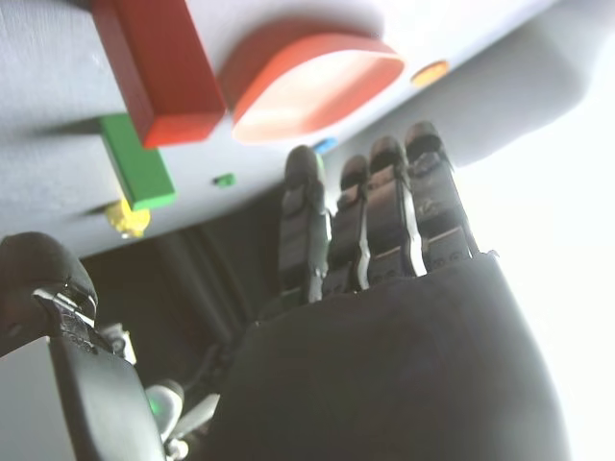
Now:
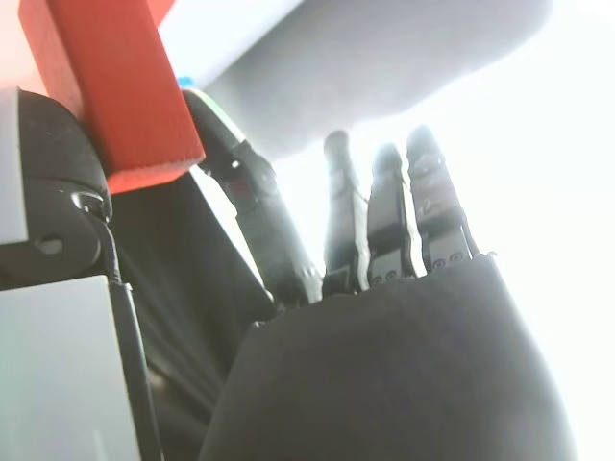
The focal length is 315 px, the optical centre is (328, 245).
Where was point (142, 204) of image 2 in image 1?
[253, 240]
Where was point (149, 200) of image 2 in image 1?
[258, 237]
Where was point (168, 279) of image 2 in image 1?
[264, 304]
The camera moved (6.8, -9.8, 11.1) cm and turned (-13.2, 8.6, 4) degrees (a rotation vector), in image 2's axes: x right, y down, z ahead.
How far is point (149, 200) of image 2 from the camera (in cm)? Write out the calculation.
Same point in image 1: (258, 237)
Lens distortion: small
Corrected for the turn = (258, 237) rotated by (13.2, -8.6, -4) degrees = (200, 168)
Disparity in x = 200 − 149 = 51 px
Pixels from centre = 200 − 328 = -128 px
Depth = (focal length × move right − pixels from centre × move ahead) / disparity = (315 × 6.8 − (-128) × 11.1) / 51 = (2142 − (-1420.8)) / 51 = 3562.8 / 51 = 69.9 cm
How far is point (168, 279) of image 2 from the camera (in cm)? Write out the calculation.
Same point in image 1: (264, 304)
Lens distortion: small
Corrected for the turn = (264, 304) rotated by (13.2, -8.6, -4) degrees = (216, 238)
Disparity in x = 216 − 168 = 48 px
Pixels from centre = 216 − 328 = -112 px
Depth = (focal length × move right − pixels from centre × move ahead) / disparity = (315 × 6.8 − (-112) × 11.1) / 48 = (2142 − (-1243.2)) / 48 = 3385.2 / 48 = 70.5 cm
